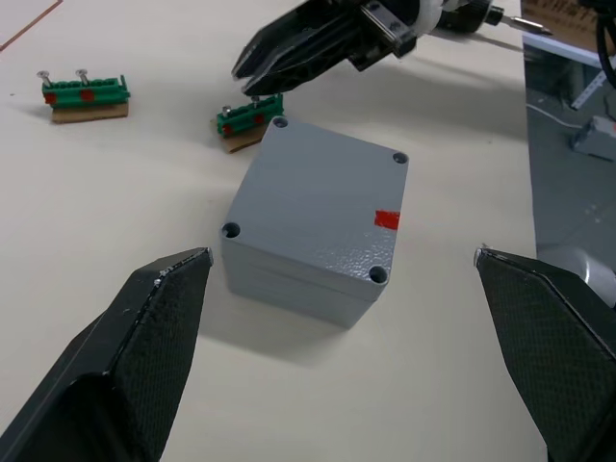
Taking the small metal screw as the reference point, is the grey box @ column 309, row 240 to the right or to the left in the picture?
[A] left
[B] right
B
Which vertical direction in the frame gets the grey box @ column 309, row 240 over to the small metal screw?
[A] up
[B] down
A
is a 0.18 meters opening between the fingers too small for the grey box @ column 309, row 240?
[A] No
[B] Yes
A
